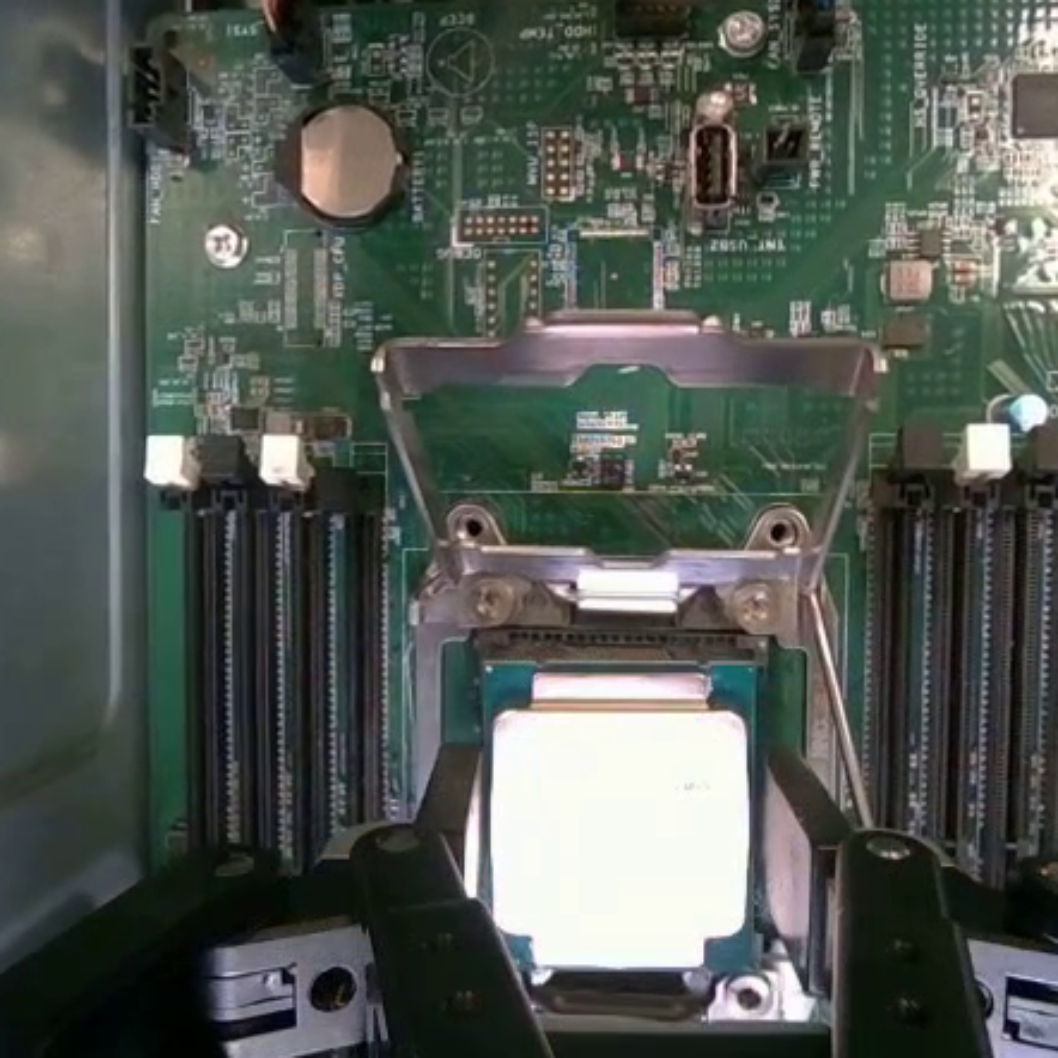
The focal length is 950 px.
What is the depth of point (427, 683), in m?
0.172
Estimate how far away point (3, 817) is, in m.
0.144
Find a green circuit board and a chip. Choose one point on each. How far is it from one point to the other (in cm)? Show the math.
Green circuit board: at (975, 216), depth ≈ 16.2 cm
Chip: at (1044, 99), depth ≈ 15.9 cm
Difference across the image ≈ 2.2 cm
Depth difference = 16.2 - 15.9 = 0.3 cm
Straight-line distance = √(difference across the image² + depth difference²) = √(2.2² + 0.3²) = 2.2 cm
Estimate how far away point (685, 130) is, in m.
0.166
